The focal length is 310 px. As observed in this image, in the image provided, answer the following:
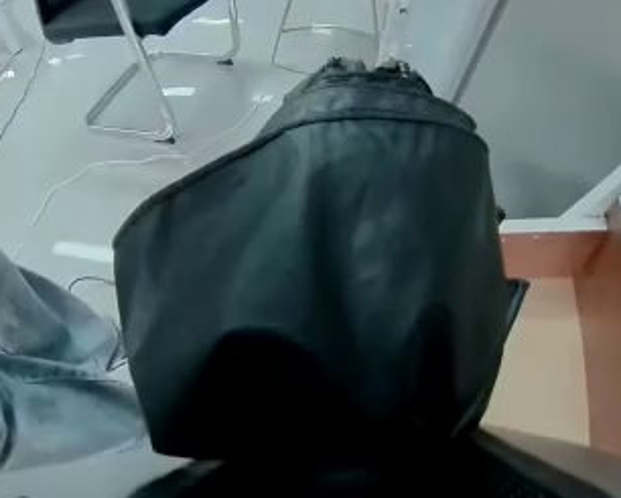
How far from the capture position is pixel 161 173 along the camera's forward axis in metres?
0.96

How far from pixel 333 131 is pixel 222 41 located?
4.956 ft

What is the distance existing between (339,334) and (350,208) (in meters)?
0.03

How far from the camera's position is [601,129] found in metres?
0.42

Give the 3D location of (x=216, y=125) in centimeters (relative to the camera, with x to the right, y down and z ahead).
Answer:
(-33.5, -42.6, 104.3)

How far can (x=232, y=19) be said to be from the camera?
1026 millimetres

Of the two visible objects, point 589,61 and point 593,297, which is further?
point 589,61

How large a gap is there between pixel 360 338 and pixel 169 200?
2.45 inches

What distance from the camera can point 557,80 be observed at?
0.37m

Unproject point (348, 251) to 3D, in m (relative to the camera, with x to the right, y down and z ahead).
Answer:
(0.009, 0.000, 0.075)

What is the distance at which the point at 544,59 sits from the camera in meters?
0.35

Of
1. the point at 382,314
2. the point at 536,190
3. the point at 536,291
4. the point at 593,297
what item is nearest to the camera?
the point at 382,314

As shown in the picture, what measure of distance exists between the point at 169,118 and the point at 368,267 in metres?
1.08

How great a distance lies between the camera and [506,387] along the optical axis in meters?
0.23

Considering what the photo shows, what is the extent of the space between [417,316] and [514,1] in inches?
18.92

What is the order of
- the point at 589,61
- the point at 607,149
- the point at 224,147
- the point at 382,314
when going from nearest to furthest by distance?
the point at 382,314 → the point at 589,61 → the point at 607,149 → the point at 224,147

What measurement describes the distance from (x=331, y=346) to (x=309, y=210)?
0.112ft

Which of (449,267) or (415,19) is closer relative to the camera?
(449,267)

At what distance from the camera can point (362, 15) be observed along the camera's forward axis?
4.475 feet

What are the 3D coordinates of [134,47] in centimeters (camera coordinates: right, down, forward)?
(-45.7, -49.6, 67.5)

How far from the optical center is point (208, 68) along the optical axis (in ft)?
3.87

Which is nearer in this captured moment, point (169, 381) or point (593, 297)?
point (169, 381)

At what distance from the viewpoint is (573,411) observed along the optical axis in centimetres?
18.8
